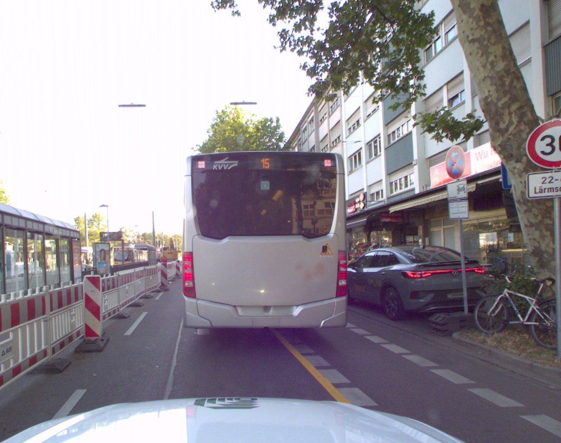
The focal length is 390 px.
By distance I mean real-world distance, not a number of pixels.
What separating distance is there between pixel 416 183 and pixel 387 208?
2234mm

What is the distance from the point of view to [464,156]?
7.23 meters

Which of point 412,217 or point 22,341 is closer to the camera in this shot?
point 22,341

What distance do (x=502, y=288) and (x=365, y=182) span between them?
21028 millimetres

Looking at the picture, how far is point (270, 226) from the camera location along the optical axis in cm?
587

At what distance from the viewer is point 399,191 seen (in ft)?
73.8

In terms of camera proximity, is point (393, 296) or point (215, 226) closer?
point (215, 226)

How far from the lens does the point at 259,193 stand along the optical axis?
5898 millimetres

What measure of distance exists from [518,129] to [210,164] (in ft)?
14.2

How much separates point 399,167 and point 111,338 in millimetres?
18945

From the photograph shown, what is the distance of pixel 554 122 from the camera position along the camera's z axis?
5491mm

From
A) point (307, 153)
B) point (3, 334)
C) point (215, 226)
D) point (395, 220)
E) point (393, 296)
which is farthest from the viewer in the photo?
point (395, 220)

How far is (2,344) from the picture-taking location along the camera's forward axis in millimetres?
3573

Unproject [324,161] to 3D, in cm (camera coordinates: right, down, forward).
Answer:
(62, -89, 612)

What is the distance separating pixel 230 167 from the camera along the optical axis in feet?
19.0

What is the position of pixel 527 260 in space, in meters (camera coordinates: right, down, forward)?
(3.62, 0.60, 6.43)

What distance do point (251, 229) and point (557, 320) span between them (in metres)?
4.25

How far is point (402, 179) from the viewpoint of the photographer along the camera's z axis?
2258 cm

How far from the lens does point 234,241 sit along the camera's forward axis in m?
5.78

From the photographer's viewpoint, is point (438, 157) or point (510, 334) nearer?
point (510, 334)

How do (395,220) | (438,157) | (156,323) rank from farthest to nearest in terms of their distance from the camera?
(395,220) → (438,157) → (156,323)

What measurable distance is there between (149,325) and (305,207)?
4.30m

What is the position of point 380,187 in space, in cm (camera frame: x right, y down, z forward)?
(601, -201, 2566)
